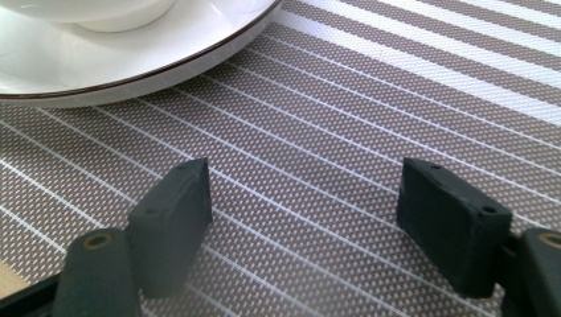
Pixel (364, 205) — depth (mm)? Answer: 108 mm or so.
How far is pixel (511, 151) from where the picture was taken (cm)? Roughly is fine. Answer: Estimated at 12 cm.
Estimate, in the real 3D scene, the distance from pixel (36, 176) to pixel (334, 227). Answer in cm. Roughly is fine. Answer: It comes to 12 cm.
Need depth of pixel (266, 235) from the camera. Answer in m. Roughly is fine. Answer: 0.10 m or so.
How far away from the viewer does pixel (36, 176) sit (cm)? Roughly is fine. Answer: About 11 cm.
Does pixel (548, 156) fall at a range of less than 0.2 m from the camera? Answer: Yes.
